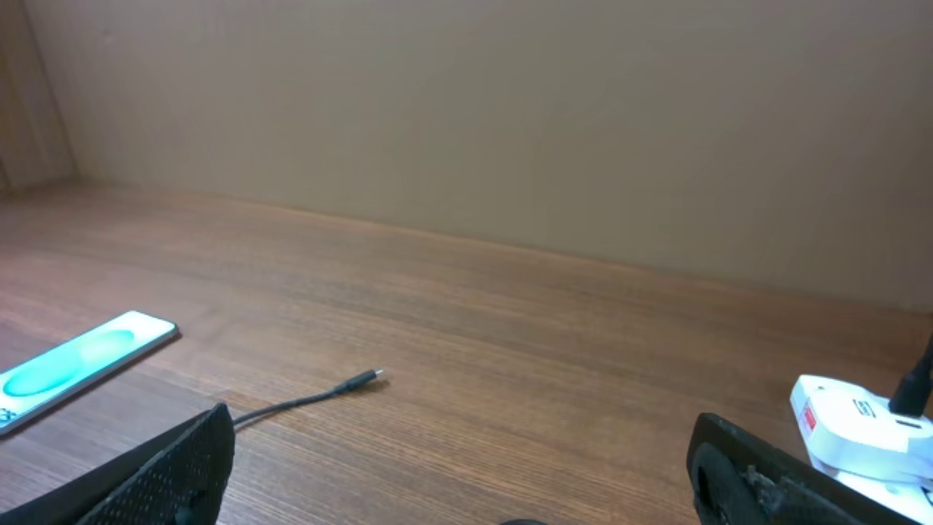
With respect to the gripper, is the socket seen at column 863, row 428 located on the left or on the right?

right

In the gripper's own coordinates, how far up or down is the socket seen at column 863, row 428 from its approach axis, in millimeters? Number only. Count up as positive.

-134

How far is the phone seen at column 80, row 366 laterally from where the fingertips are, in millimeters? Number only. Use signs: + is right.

-310

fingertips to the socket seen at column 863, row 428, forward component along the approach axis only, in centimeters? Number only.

14.1

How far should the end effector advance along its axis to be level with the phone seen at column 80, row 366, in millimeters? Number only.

235

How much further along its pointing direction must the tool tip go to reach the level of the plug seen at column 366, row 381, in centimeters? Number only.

23.3

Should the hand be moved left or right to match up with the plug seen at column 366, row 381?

left

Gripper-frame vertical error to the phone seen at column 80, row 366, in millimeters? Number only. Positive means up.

-164

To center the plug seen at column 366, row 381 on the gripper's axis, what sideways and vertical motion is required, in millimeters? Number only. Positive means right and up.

-78, -175

